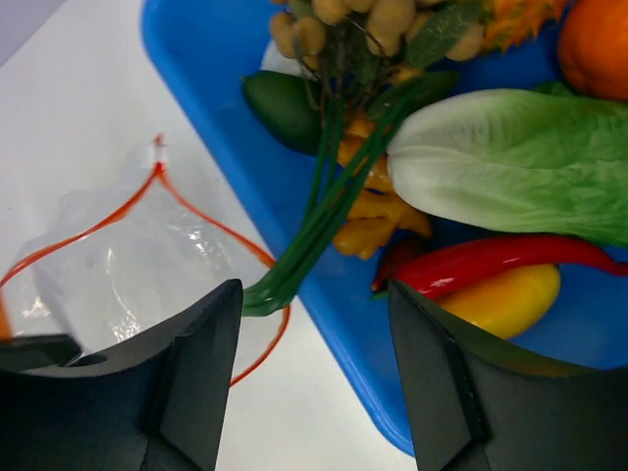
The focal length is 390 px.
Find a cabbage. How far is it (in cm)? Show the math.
Pixel: (508, 161)
Endpoints: (503, 231), (521, 90)
Size in the image = √((521 − 503)² + (231 − 90)²) = 142 px
True size ≈ 9.1 cm
Depth = focal length × true size ÷ size in the image = 390 × 9.1 ÷ 142 = 25.0 cm
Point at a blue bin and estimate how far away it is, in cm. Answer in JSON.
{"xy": [203, 43], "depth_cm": 31.4}
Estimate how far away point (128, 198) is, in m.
0.473
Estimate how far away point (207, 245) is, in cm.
43.2
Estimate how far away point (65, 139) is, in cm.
50.8
